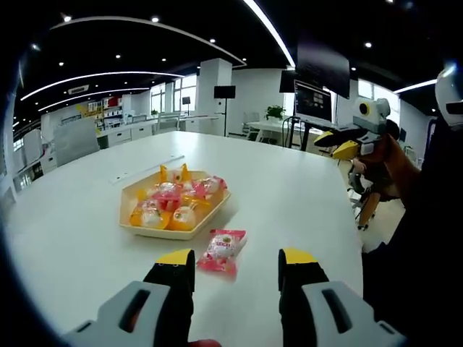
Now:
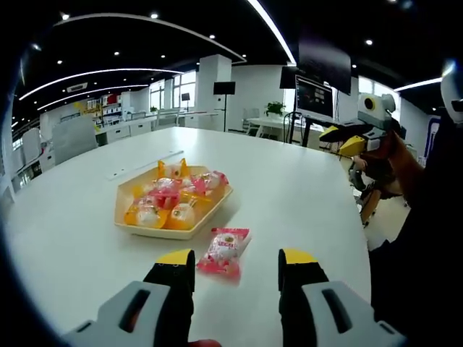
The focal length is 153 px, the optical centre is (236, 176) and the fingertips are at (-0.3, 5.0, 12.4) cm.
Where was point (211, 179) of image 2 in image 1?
[211, 184]
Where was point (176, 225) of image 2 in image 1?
[178, 227]
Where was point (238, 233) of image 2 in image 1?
[235, 234]
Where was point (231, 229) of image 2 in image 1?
[229, 231]
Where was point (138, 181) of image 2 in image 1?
[141, 185]
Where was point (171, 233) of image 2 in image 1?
[173, 234]
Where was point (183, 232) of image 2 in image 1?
[184, 233]
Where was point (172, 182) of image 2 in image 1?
[174, 186]
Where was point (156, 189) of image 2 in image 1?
[159, 192]
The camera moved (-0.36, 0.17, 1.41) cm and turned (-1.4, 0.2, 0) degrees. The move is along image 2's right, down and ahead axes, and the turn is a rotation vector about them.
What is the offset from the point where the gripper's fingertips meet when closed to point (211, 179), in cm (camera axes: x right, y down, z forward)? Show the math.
Same point in image 1: (211, 184)
Lens distortion: small
Without the rotation = (211, 184) rotated by (1.4, -0.2, 0) degrees = (210, 180)
Disparity in x = 210 − 211 = -1 px, too small to triangulate
Depth ≈ 24.9 cm
Right of the camera = (x − centre x) × depth ÷ focal length = (211 − 236) × 24.9 ÷ 153 = -4.1 cm
Down from the camera = (y − centre y) × depth ÷ focal length = (179 − 176) × 24.9 ÷ 153 = 0.5 cm
From the fingertips = (right, down, depth) − fingertips = (-4.1, 0.5, 24.9) − (-0.3, 5.0, 12.4) = (-3.8, -4.5, 12.5) cm
Would the fingertips close on that exact spot? no
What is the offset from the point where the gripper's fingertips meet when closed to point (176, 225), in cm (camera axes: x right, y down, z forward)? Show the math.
Same point in image 1: (178, 227)
Lens distortion: small
Without the rotation = (178, 227) rotated by (1.4, -0.2, 0) degrees = (178, 223)
Disparity in x = 178 − 176 = 2 px, too small to triangulate
Depth ≈ 18.3 cm
Right of the camera ≈ -7.8 cm
Down from the camera ≈ 6.5 cm
From the fingertips = (right, down, depth) − fingertips = (-7.8, 6.5, 18.3) − (-0.3, 5.0, 12.4) = (-7.5, 1.5, 5.9) cm
Would the fingertips close on that exact spot? no
